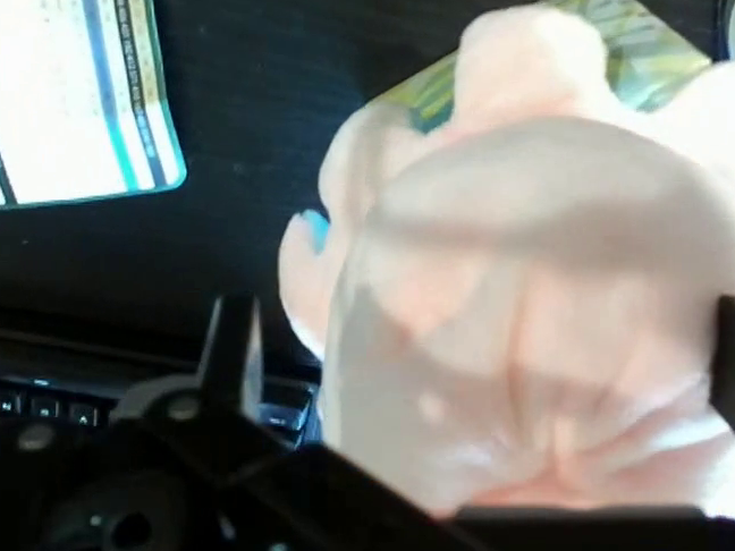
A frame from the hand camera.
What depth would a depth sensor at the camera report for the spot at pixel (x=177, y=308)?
419 millimeters
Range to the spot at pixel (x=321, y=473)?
94 millimeters
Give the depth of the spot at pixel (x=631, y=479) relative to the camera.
168 millimeters
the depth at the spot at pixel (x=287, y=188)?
386 millimeters
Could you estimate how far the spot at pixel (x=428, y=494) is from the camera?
174 millimeters
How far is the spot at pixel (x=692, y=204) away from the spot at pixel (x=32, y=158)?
296 millimeters
